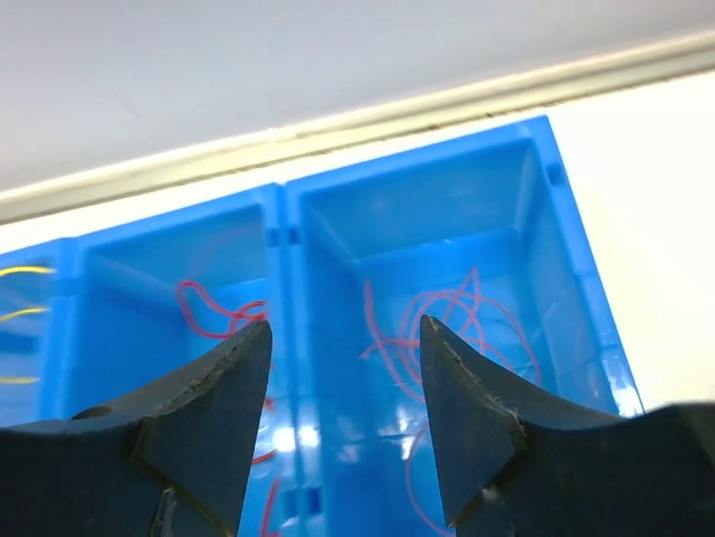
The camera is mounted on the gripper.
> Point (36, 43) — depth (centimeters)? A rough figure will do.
32 cm.
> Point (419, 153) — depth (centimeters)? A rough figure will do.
24 cm.
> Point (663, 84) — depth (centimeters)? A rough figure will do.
34 cm.
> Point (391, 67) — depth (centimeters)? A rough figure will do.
37 cm.
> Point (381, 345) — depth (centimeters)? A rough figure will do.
33 cm.
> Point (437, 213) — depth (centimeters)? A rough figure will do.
30 cm.
